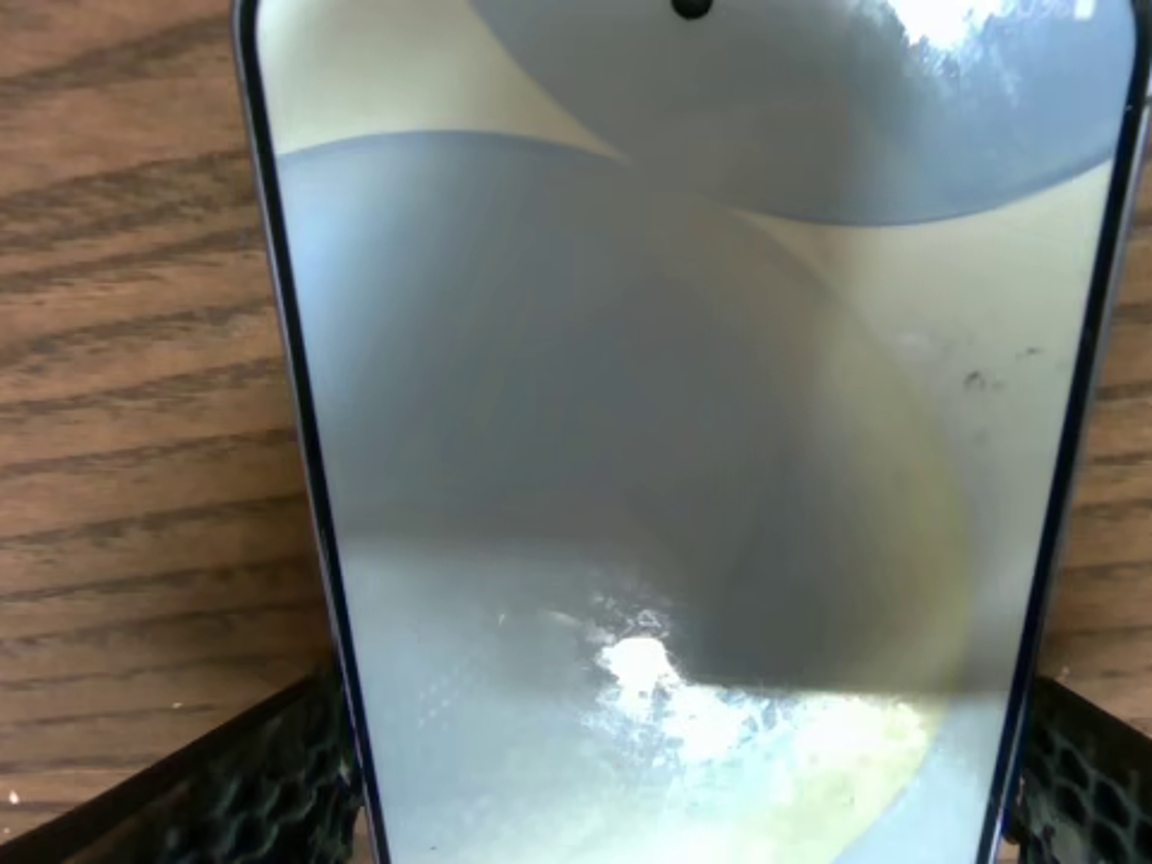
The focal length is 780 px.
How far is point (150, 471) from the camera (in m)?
0.09
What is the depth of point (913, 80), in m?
0.07
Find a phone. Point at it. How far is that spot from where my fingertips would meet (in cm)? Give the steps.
Where the fingertips would meet: at (683, 709), depth ≈ 9.5 cm
Phone: at (697, 238), depth ≈ 7.1 cm
Ahead = object depth − fingertip depth = 7.1 − 9.5 = -2.4 cm
Right of the fingertips ≈ 0.2 cm
Down from the fingertips ≈ -5.1 cm
Distance = √(ahead² + right² + down²) = √((-2.4)² + 0.2² + (-5.1)²) = 5.6 cm
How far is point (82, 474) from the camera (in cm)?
8.6
